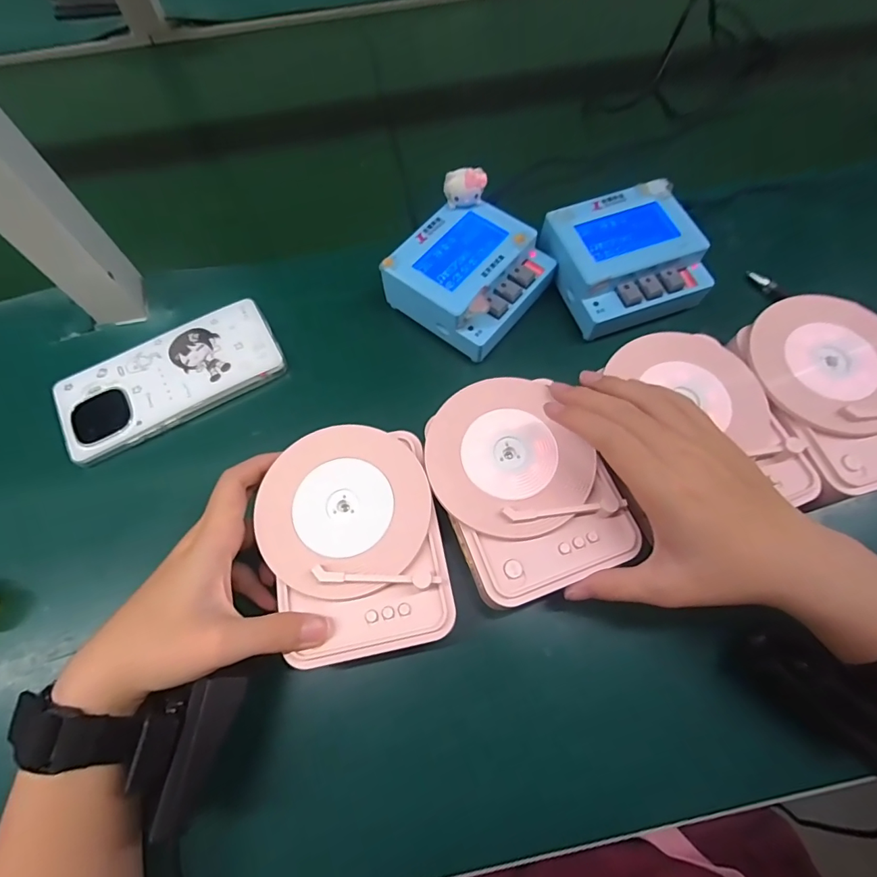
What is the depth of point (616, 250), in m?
0.337
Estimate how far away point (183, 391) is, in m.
0.346
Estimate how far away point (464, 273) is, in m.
0.336
